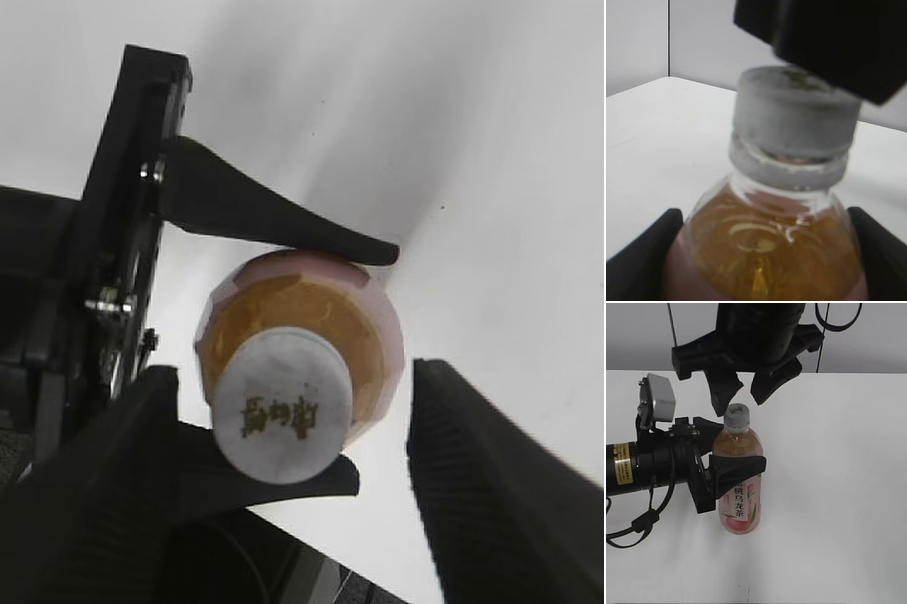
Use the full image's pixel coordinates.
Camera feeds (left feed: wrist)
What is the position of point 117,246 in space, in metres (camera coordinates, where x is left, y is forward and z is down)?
(0.052, 0.173, -0.016)

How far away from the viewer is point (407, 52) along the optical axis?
1.054ft

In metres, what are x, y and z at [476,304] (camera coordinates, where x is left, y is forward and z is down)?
(-0.096, 0.341, 0.001)

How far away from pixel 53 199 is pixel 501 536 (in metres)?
0.139

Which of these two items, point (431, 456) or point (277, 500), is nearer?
point (431, 456)

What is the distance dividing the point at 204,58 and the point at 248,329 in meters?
0.218

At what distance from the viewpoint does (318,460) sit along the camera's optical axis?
0.130 metres

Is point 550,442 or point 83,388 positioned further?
point 550,442

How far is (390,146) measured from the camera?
1.083 feet

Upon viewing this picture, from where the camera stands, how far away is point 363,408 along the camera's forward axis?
168mm

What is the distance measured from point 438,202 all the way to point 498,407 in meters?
0.119

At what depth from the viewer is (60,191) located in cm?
35.0

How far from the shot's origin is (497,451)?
86 mm

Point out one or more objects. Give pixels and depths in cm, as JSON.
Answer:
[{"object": "cap", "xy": [279, 405], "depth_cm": 12.8}]

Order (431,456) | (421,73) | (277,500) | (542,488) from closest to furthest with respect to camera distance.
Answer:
(542,488)
(431,456)
(277,500)
(421,73)

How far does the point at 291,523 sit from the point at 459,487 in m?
0.301

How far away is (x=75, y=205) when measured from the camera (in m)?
0.166

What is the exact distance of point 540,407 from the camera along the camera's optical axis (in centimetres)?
34.8
